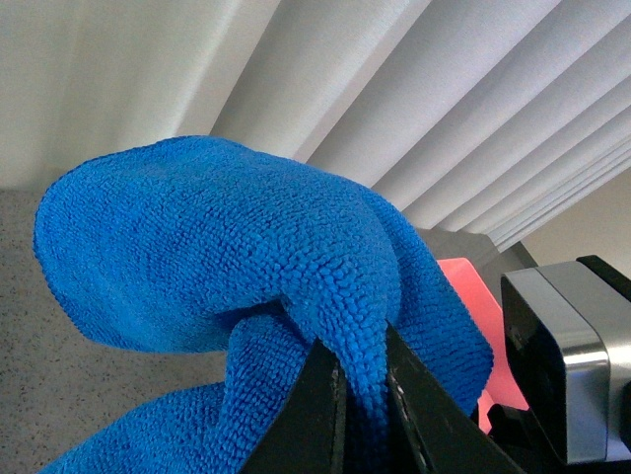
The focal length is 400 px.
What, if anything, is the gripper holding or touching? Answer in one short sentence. The gripper is holding a blue cloth.
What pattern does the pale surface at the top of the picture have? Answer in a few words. Parallel ridges or folds
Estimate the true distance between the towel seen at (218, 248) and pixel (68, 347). About 33.7 cm
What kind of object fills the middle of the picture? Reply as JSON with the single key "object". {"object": "cloth"}
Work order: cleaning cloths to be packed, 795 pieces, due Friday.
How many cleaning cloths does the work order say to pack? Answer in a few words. 795 pieces
